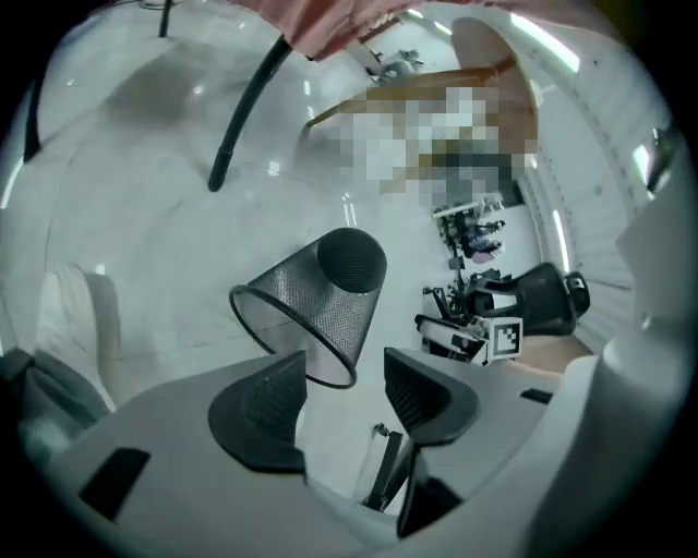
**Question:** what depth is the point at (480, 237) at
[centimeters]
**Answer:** Its depth is about 283.4 cm.

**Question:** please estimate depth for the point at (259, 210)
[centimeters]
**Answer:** I'd estimate 34.5 cm.

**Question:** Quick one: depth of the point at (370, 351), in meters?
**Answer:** Approximately 0.588 m.

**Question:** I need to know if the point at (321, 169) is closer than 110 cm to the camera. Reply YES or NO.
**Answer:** YES

